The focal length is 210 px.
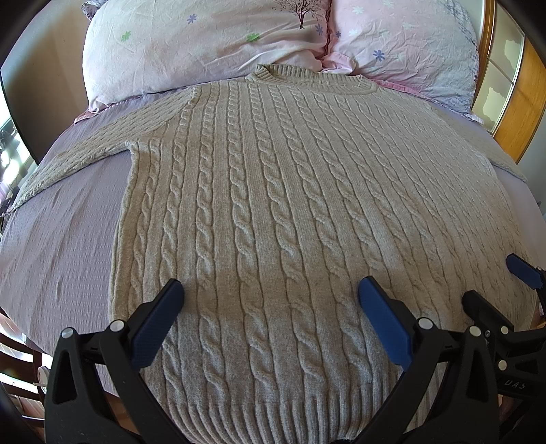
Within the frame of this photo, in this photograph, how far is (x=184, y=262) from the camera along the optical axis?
0.422 feet

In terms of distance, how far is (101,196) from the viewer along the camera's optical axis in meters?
0.16

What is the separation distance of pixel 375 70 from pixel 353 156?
0.28m

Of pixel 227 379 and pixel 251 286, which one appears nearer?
pixel 227 379

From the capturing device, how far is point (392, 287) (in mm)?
119

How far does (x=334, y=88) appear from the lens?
0.27 metres

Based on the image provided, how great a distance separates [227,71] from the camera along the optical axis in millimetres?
291

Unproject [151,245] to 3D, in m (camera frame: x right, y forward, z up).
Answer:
(-0.088, 0.133, -0.012)

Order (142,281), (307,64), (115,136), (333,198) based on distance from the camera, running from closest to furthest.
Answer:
(142,281) < (333,198) < (115,136) < (307,64)

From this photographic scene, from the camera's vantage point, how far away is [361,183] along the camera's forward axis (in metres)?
0.17

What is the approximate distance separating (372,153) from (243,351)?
0.20m

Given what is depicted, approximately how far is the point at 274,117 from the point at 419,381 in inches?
9.91

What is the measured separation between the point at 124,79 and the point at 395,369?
54.4cm

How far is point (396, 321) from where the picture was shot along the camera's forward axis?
72 mm

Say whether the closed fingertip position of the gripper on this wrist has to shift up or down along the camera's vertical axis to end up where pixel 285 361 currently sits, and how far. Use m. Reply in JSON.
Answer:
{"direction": "down", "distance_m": 0.037}

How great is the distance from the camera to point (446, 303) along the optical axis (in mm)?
108

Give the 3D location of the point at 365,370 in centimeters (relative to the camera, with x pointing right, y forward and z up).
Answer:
(5.2, 9.2, -8.1)

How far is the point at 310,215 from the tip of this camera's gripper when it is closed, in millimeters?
53

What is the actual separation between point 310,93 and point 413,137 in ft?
0.52

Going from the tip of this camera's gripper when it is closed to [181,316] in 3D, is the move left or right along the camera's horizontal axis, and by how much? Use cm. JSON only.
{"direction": "left", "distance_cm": 5.5}

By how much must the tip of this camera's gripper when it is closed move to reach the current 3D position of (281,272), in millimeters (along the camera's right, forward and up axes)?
(4, -5, 8)

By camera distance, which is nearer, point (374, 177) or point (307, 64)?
point (374, 177)

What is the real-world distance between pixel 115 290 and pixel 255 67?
0.37 meters

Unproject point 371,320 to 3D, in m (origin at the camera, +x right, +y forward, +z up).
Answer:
(0.051, 0.096, -0.050)

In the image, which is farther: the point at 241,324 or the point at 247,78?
the point at 247,78

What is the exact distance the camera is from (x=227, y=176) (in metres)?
0.17

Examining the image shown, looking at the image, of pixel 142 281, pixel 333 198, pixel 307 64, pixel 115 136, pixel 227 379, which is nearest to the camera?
pixel 227 379
